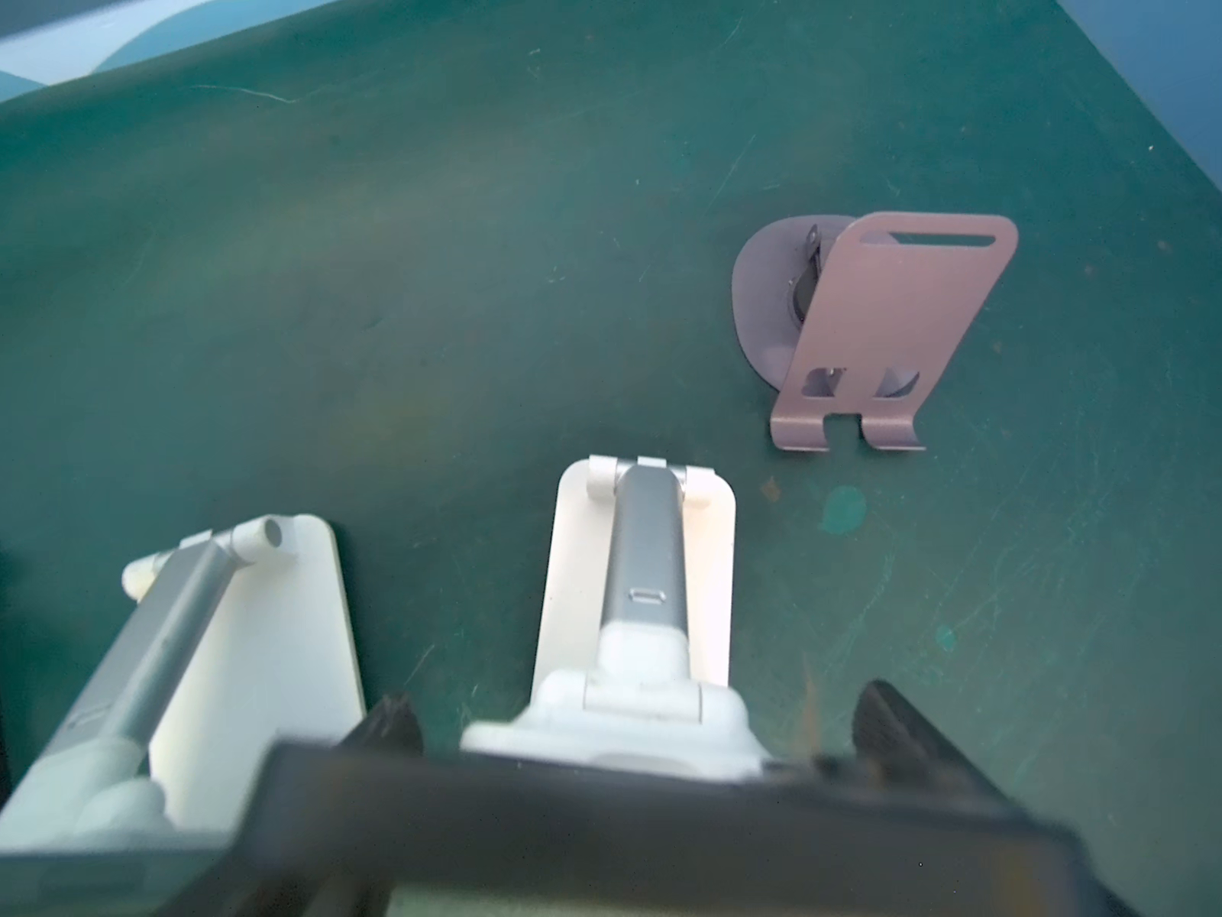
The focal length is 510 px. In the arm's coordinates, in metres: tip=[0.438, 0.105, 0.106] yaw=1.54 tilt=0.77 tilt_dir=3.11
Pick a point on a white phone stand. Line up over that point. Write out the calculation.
White phone stand: at (644, 556)
Where the gripper would land: (625, 734)
Gap right in the picture ≈ 0.006 m
Gap up in the picture ≈ 0.035 m
Picture right, in the arm's axes = (cos(yaw), sin(yaw)) = (cos(1.54), sin(1.54)) = (0.031, 1.000)
Picture up, in the arm's axes = (-sin(yaw), cos(yaw)) = (-1.000, 0.031)
Move = gap right × picture right + gap up × picture up = 0.006 × (0.031, 1.000) + 0.035 × (-1.000, 0.031) = (-0.035, 0.007) m
Goal = tip + move = (0.438, 0.105) + (-0.035, 0.007) = (0.403, 0.112) m
Length of the move = √((-0.035)² + 0.007²) = 0.036 m
Lined up already (within 0.02 m)? 0.036 ≥ 0.02, so no
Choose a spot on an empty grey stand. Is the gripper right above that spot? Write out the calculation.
Empty grey stand: at (890, 317)
Where the gripper would land: (625, 734)
Gap right in the picture ≈ 0.088 m
Gap up in the picture ≈ 0.110 m
Picture right, in the arm's axes = (cos(yaw), sin(yaw)) = (cos(1.54), sin(1.54)) = (0.031, 1.000)
Picture up, in the arm's axes = (-sin(yaw), cos(yaw)) = (-1.000, 0.031)
Move = gap right × picture right + gap up × picture up = 0.088 × (0.031, 1.000) + 0.110 × (-1.000, 0.031) = (-0.107, 0.091) m
Goal = tip + move = (0.438, 0.105) + (-0.107, 0.091) = (0.331, 0.196) m
Length of the move = √((-0.107)² + 0.091²) = 0.140 m
Lined up (within 0.02 m)? 0.140 ≥ 0.02, so no
